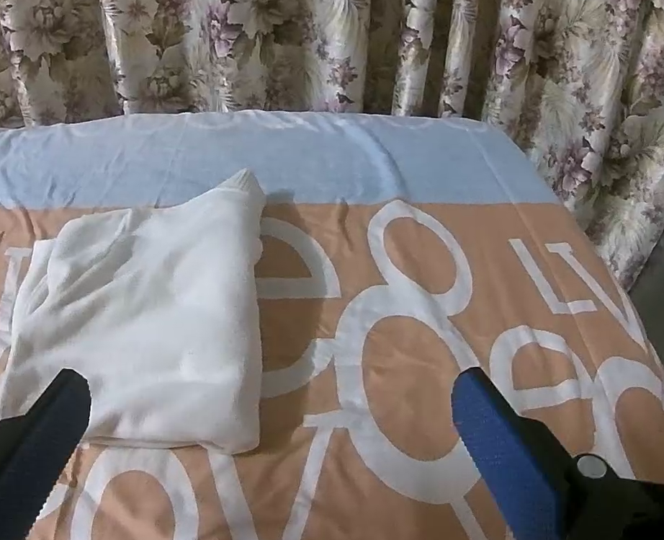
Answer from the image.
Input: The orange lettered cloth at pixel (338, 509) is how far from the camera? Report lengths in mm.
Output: 252
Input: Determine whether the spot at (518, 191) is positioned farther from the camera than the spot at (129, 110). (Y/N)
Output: N.
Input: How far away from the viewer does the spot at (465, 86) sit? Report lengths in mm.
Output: 774
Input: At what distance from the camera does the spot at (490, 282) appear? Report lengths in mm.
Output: 412
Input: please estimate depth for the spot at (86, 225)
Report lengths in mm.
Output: 368
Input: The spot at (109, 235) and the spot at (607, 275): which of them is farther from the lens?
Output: spot at (607, 275)
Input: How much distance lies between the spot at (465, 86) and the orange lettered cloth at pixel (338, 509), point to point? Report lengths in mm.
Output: 763
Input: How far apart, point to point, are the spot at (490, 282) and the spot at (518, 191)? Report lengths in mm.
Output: 190
